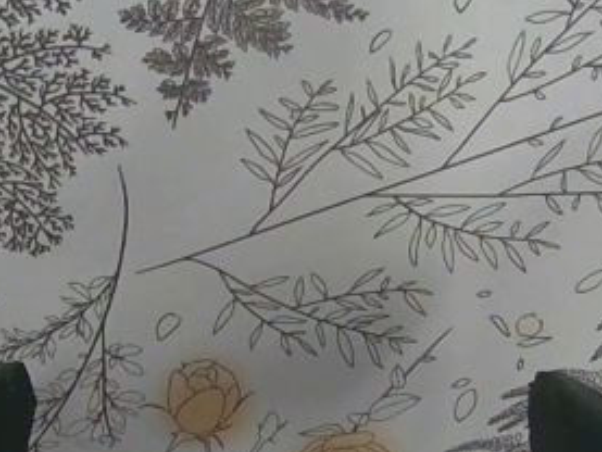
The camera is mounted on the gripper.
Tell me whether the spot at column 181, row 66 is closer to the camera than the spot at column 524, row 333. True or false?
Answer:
true
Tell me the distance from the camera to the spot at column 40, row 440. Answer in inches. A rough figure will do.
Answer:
7 inches
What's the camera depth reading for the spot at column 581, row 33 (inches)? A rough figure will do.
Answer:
6 inches
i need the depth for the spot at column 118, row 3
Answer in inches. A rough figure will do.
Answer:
6 inches
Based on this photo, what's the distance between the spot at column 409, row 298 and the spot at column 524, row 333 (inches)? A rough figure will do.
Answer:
1 inch
